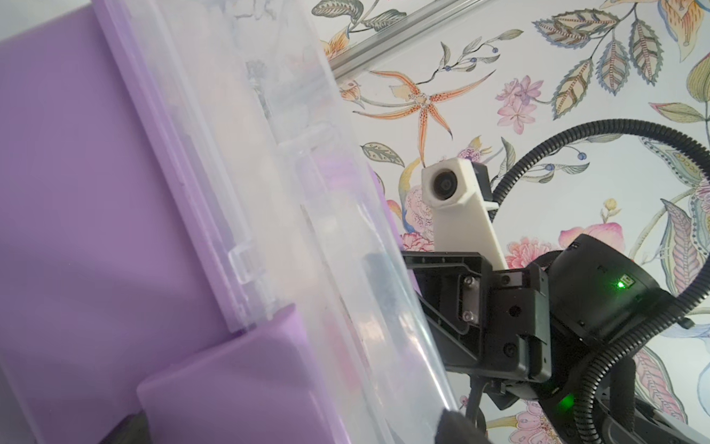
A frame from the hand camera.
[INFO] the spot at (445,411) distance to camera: 9.7 centimeters
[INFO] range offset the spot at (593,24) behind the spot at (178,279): 61.3 centimeters
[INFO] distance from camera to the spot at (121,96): 7.9 centimeters
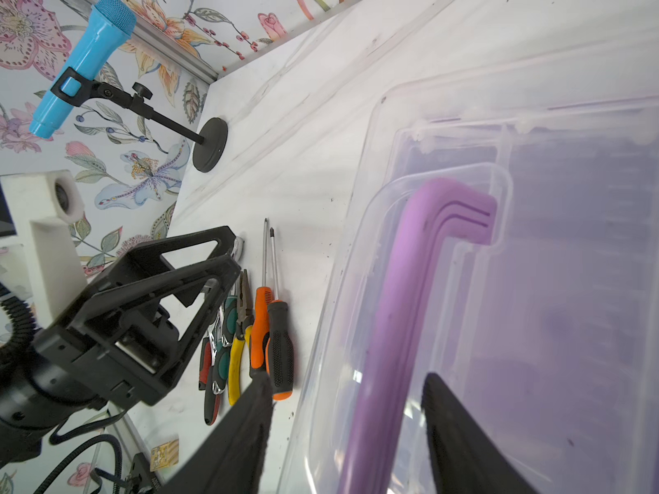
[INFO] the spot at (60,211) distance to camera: 17.6 centimeters
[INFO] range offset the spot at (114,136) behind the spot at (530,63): 40.1 centimeters
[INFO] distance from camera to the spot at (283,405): 32.4 centimeters
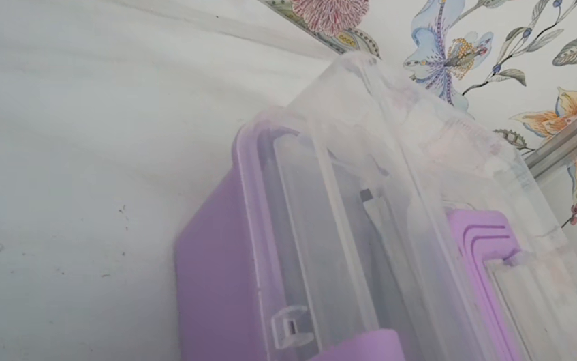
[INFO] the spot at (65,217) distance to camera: 21.3 centimeters
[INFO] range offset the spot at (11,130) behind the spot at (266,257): 6.9 centimeters
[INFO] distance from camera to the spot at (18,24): 25.8 centimeters
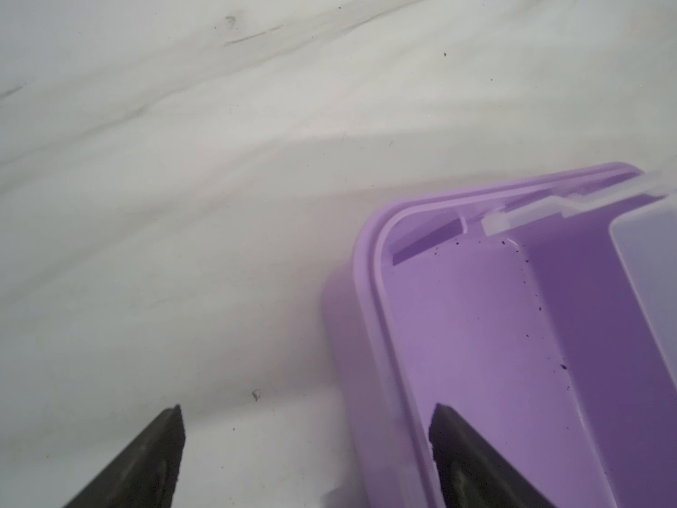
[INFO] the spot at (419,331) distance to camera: 17.4 centimeters
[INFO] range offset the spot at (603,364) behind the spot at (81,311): 6.2 centimeters
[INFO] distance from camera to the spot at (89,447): 11.4 centimeters
